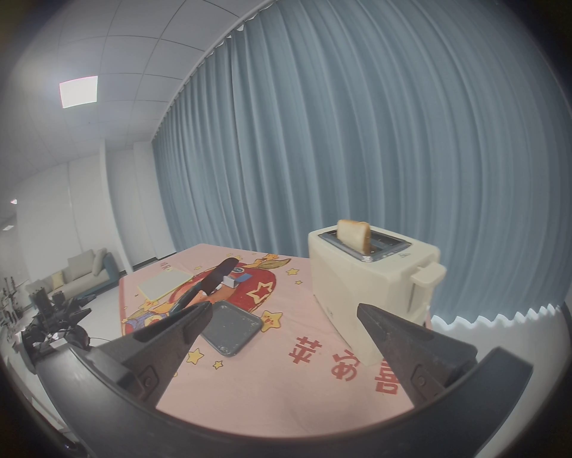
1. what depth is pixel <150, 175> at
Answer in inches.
107.7 in
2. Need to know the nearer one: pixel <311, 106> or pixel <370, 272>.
Pixel <370, 272>
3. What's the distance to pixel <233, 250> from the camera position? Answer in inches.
30.5 in
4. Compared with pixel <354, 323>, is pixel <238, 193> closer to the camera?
No
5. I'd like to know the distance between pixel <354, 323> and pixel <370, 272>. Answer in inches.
3.5 in
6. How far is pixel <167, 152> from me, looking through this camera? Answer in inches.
85.9 in
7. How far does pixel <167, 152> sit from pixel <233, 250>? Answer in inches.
108.7 in
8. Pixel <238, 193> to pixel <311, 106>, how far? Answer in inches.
36.2 in
